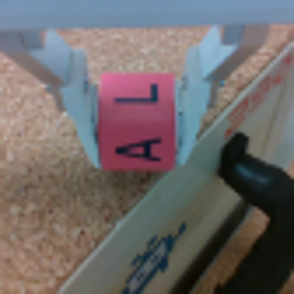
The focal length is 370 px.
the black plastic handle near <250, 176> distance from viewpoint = 0.262 meters.
